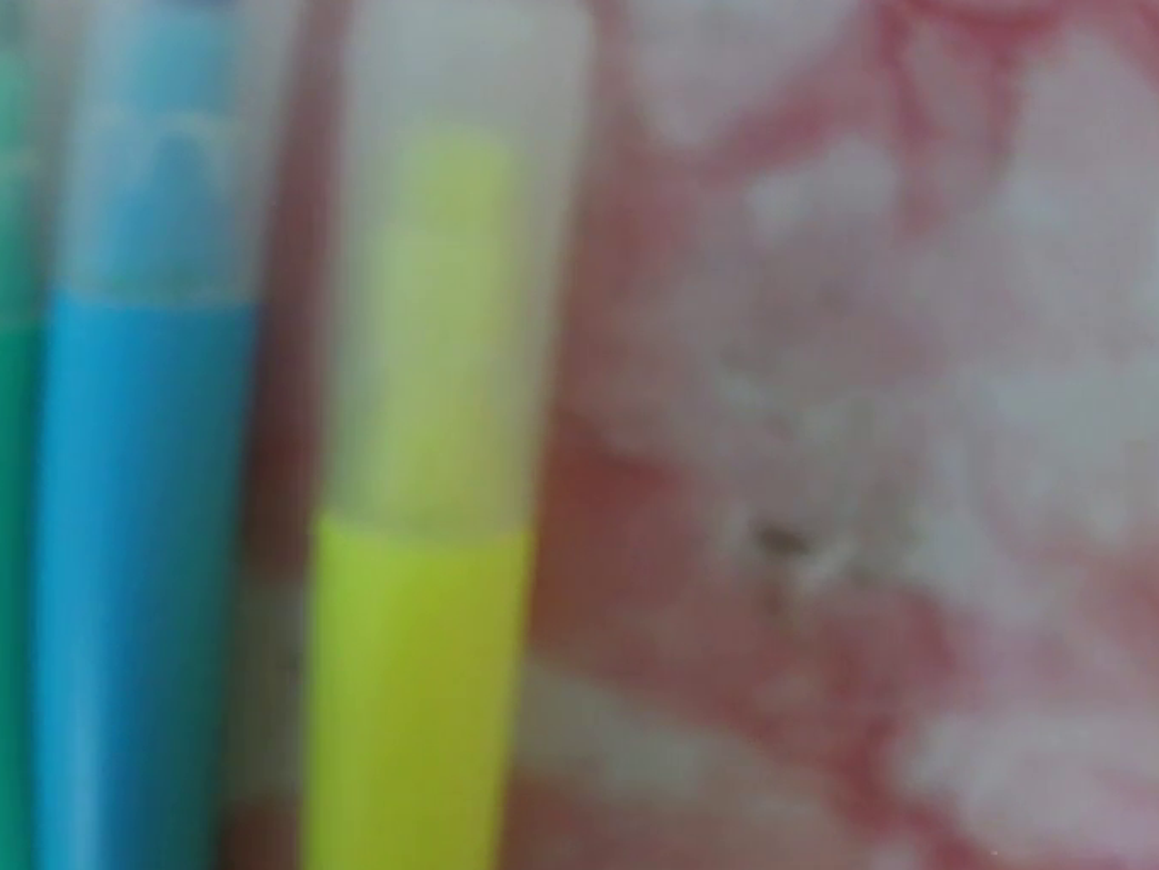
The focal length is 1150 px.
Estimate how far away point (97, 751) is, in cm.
7.9
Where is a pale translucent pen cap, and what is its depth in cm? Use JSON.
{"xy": [468, 80], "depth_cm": 7.5}
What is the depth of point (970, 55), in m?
0.072
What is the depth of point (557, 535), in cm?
8.6
